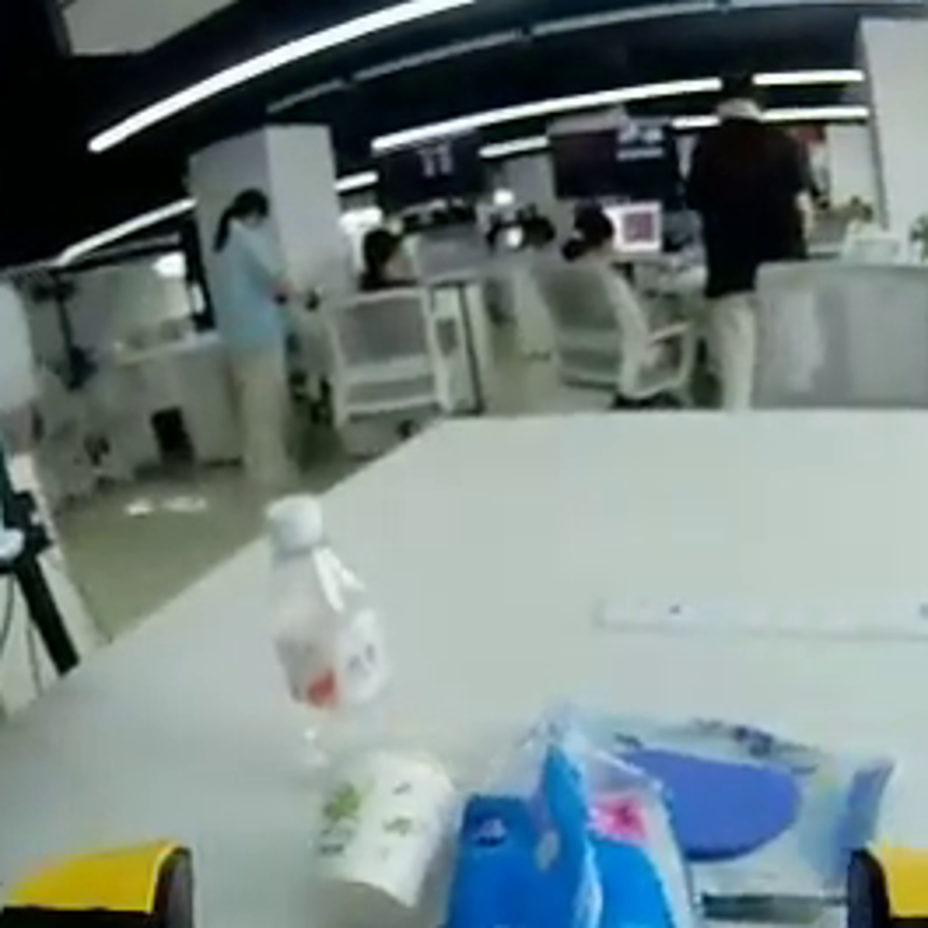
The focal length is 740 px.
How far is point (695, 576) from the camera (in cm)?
62.1
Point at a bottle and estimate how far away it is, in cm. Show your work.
Position in the image: (334, 660)
Opposite edges: (279, 641), (372, 610)
Apparent span = sqrt((372 - 279)**2 + (641 - 610)**2) = 98 px
Actual span ~ 5.5 cm
Depth = focal length * actual span / apparent span = 740 * 5.5 / 98 = 41.5 cm
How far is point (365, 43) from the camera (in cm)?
464.2
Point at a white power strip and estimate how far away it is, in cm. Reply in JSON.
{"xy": [793, 618], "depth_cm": 53.2}
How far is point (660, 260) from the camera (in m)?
3.27
